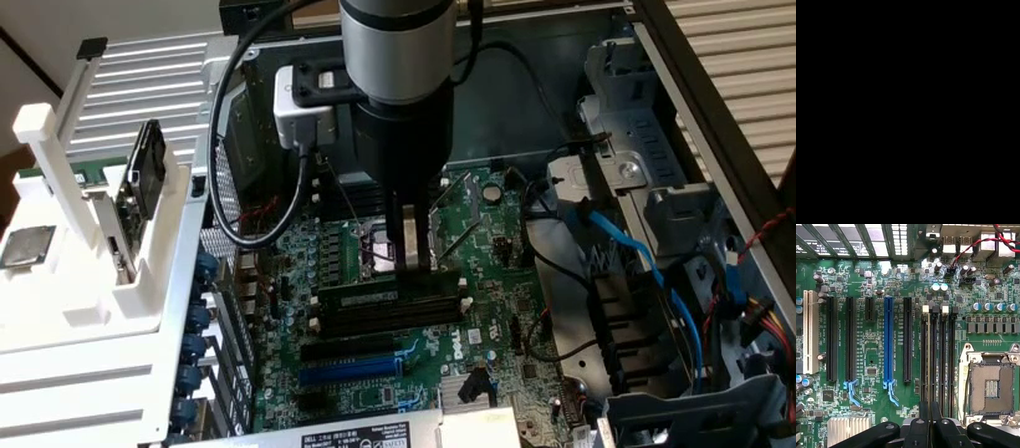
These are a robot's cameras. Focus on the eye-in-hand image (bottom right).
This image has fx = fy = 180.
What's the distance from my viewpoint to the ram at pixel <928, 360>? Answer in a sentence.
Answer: The camera is 7.8 inches from the ram at pixel <928, 360>.
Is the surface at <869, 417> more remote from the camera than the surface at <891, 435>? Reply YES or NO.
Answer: YES
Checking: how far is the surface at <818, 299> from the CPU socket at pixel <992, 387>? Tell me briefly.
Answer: About 8.4 inches apart.
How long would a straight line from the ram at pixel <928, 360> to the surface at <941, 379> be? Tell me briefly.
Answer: Approximately 1.1 inches.
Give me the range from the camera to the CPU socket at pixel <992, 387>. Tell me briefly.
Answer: Approximately 8.0 inches.
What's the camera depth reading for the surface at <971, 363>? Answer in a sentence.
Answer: Its depth is about 8.0 inches.
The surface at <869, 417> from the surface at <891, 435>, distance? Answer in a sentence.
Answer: It comes to 4.8 inches.
